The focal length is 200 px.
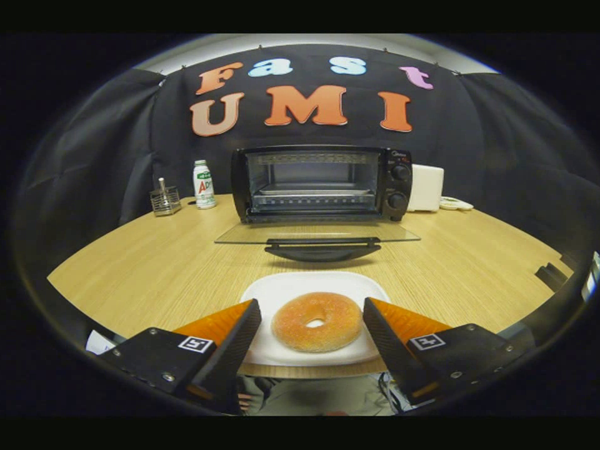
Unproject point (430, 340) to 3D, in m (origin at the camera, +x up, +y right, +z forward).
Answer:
(-0.060, 0.059, 0.065)

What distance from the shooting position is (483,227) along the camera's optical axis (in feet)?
1.11

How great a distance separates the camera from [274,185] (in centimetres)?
50.4

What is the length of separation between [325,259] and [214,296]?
14.0cm

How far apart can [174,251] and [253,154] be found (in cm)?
24.9

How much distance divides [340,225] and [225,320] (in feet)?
1.02

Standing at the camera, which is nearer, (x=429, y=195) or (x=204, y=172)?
(x=429, y=195)

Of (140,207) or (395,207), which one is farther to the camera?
(140,207)

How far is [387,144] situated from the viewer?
79.5 cm

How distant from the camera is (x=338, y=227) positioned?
0.38 metres

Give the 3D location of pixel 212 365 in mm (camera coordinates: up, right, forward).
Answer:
(-68, -39, 60)

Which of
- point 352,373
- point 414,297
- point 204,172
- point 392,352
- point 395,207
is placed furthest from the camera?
point 204,172

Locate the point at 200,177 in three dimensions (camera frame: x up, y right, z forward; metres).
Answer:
(0.166, -0.302, 0.556)

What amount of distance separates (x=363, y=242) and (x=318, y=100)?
0.84m

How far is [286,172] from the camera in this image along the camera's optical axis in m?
0.57

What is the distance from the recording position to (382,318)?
106 mm

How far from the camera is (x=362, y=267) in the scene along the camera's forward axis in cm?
24.1

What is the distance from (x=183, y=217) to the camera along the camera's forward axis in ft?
1.74

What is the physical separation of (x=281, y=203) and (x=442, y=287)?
32.3 cm

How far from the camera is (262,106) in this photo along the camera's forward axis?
78.9 centimetres

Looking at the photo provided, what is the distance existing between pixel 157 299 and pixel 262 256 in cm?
16.2

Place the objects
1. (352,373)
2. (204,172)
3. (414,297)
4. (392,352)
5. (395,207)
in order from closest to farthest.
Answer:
1. (392,352)
2. (352,373)
3. (414,297)
4. (395,207)
5. (204,172)

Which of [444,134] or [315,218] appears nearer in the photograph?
[315,218]
